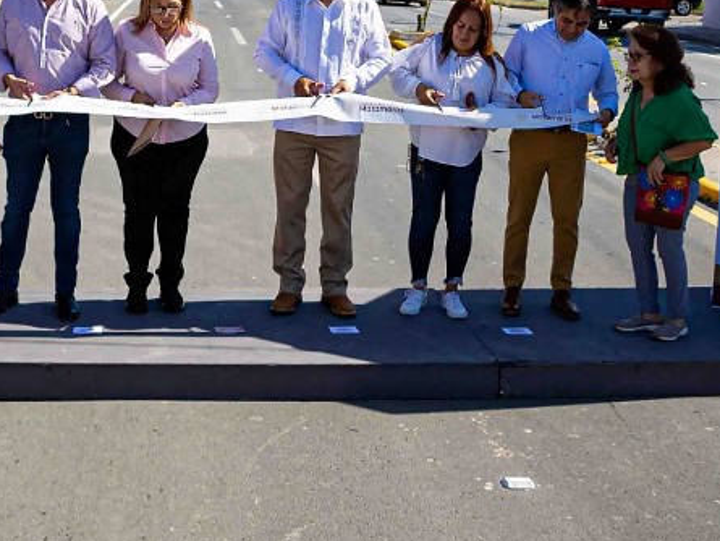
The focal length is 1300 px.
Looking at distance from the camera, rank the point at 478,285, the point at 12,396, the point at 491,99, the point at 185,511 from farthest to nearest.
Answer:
1. the point at 478,285
2. the point at 491,99
3. the point at 12,396
4. the point at 185,511

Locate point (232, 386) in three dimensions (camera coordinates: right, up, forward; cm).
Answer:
(-59, -54, 605)

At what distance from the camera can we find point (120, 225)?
9773mm

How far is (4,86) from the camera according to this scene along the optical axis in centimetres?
634

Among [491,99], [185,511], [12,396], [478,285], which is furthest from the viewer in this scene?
[478,285]

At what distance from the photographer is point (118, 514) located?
15.5 ft

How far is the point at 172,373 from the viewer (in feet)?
19.7

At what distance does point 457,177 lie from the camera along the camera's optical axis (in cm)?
689

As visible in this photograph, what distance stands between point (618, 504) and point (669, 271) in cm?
194

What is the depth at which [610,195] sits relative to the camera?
39.9ft

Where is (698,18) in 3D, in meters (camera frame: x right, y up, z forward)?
(12.48, 9.41, 50.48)

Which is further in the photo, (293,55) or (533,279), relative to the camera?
(533,279)

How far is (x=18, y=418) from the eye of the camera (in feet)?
18.5

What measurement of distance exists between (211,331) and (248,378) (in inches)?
24.0

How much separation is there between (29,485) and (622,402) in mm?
2857

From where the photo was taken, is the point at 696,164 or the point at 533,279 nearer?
the point at 696,164

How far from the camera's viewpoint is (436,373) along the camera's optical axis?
621 centimetres

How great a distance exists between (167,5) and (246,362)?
1.81 meters

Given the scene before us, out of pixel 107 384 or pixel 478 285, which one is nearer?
pixel 107 384

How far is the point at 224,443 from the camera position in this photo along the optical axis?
5510mm

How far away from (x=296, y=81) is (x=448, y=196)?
3.31 ft

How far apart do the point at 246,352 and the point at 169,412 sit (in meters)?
0.54

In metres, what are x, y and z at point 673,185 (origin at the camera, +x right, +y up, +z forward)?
(1.50, 0.42, 6.57)
